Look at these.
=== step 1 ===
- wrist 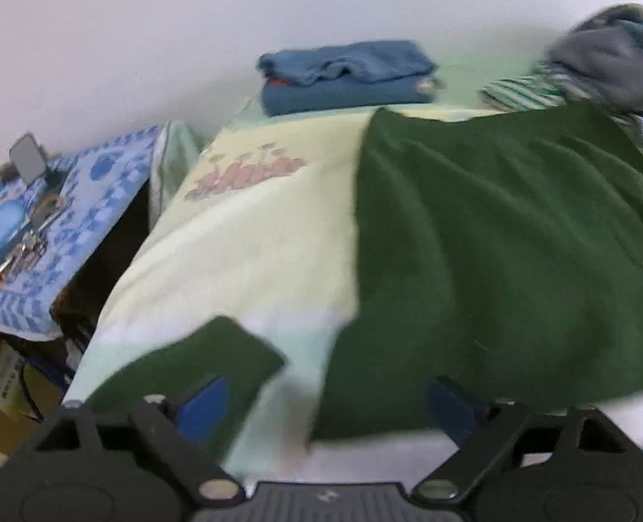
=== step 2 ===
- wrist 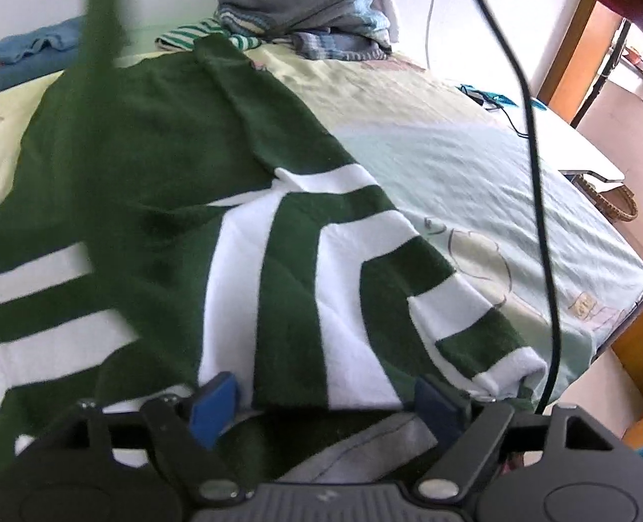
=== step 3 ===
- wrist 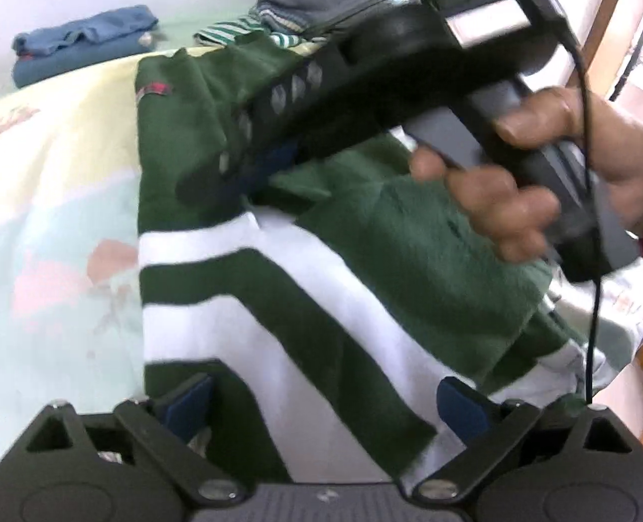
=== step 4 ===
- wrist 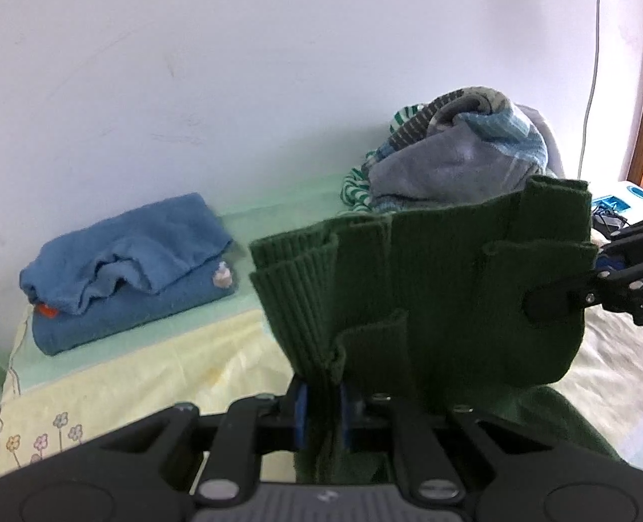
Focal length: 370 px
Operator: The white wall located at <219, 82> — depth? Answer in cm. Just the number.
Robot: 43.8
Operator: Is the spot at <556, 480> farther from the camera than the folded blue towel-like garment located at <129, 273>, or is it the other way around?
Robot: folded blue towel-like garment located at <129, 273>
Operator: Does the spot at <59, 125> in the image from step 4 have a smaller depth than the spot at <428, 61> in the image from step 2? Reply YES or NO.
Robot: YES
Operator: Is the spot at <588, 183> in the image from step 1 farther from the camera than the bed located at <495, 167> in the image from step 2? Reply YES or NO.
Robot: NO
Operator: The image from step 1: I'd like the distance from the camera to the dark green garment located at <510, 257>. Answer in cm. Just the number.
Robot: 23.5
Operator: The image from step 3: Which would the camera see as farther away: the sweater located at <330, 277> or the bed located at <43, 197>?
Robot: bed
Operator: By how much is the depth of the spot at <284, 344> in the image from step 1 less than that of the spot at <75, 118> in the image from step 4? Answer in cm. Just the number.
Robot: 14.7
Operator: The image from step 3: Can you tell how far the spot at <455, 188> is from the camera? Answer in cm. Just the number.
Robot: 15.7
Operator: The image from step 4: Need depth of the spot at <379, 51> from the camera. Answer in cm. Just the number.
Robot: 50.2
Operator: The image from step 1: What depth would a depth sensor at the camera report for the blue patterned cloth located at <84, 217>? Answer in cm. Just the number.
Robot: 44.9
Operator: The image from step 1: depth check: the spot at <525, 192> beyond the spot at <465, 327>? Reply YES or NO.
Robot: YES
